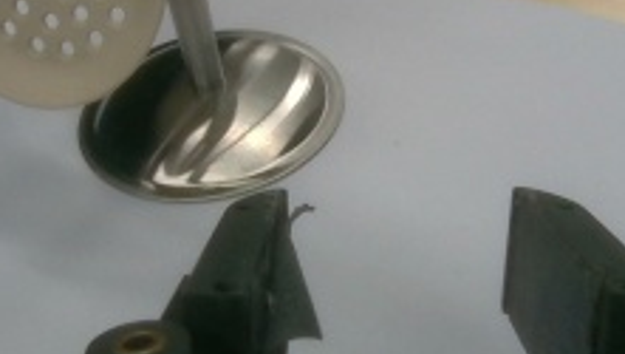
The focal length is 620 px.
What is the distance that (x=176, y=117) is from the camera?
0.337 metres

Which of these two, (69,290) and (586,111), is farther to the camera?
(586,111)

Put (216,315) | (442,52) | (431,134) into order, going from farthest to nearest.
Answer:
(442,52), (431,134), (216,315)

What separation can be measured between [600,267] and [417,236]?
202mm

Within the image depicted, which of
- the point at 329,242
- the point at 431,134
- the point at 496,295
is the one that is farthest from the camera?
the point at 431,134

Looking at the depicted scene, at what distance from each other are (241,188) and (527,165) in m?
0.141

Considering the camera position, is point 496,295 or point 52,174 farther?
point 52,174

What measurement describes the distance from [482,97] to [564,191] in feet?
0.251

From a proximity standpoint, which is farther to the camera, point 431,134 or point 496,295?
point 431,134

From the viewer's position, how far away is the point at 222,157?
31.5cm

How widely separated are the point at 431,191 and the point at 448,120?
0.171 ft

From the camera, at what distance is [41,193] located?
1.026ft

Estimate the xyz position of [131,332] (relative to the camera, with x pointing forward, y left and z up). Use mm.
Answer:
(73, 21, -19)

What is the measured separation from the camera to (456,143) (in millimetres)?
314

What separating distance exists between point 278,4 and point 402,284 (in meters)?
0.237

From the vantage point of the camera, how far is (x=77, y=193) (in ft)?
1.019

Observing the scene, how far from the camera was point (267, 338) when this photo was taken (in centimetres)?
8.2

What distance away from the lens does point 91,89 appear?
0.248m

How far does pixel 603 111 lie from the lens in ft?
1.056

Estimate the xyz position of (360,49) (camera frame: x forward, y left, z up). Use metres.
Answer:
(0.377, -0.030, 0.078)

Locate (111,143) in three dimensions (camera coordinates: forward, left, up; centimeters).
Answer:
(32.9, 10.5, 1.8)

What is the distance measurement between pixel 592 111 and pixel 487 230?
0.105m

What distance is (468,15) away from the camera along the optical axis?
39.4 centimetres
